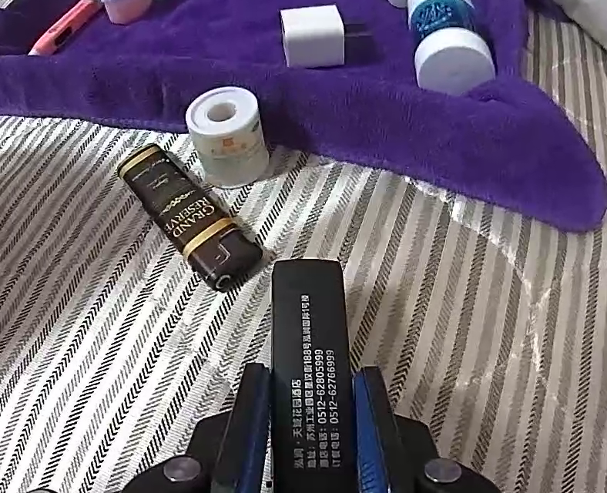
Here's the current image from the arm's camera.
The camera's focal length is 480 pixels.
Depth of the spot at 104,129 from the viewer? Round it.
22 centimeters

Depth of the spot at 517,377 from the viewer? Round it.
14 centimeters

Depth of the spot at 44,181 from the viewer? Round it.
21 centimeters

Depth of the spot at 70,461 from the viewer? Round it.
13 centimeters

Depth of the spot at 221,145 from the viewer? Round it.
17 centimeters

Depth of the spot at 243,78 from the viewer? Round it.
18 centimeters

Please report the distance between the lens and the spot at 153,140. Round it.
21 centimeters

